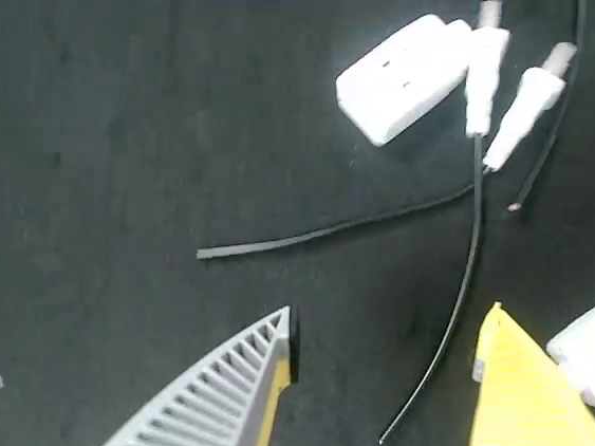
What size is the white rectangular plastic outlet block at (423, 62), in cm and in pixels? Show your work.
Actual size ≈ 5.8 cm
Edges: (350, 118), (469, 27)
Size in the image = sqrt((469 - 350)^2 + (118 - 27)^2) = 150 px
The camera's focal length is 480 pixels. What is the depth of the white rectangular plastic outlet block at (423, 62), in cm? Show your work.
Distance from the camera = focal length * actual size / size in the image = 480 * 5.8 / 150 = 18.6 cm
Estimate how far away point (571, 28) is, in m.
0.206
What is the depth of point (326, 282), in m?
0.194
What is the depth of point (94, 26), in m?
0.224
